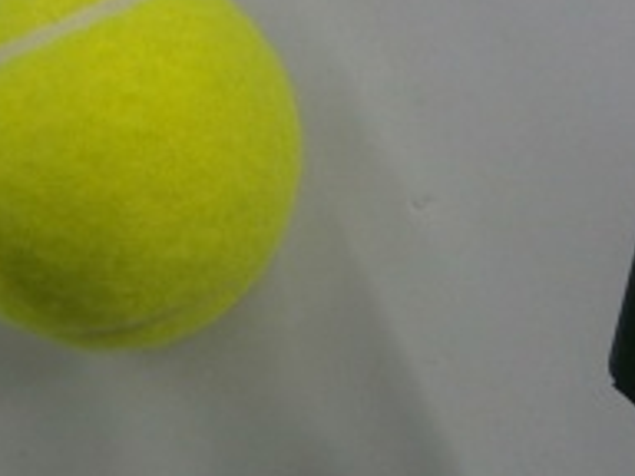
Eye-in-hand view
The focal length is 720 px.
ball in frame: yes
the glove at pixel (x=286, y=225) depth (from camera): not found
